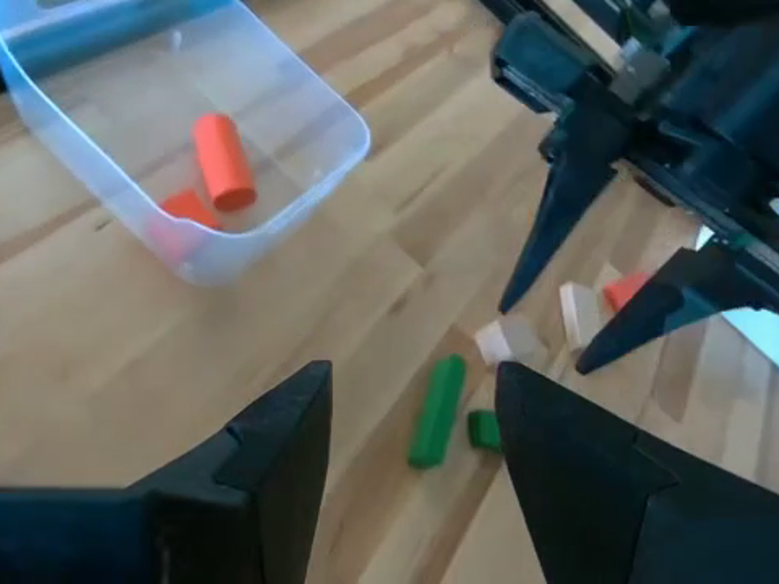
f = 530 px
Check: the plain light-wood block at (578, 299) lies to the left of the end effector? Answer yes or no.
No.

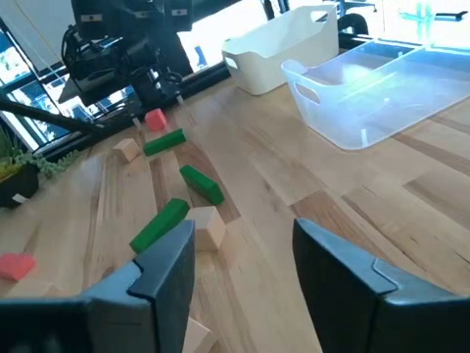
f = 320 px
Check: the red-orange cube at (12, 266) lies to the left of the end effector? Answer yes or no.
Yes.

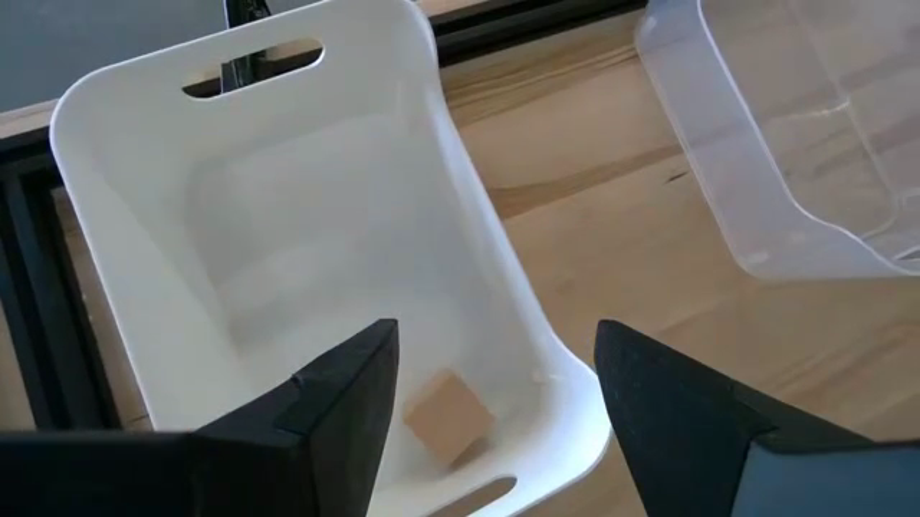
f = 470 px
Check: the plain wood cube lies to the left of the end effector? Answer yes or no.
Yes.

